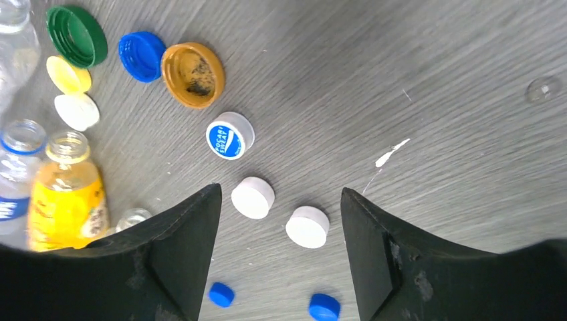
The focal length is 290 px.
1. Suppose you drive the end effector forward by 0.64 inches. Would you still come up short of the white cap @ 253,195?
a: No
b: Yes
b: Yes
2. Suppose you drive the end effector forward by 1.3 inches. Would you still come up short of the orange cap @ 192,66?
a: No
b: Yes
b: Yes
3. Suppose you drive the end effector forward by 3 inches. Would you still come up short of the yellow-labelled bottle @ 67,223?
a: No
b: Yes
a: No
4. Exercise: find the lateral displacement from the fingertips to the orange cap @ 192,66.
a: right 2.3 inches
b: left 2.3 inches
b: left 2.3 inches
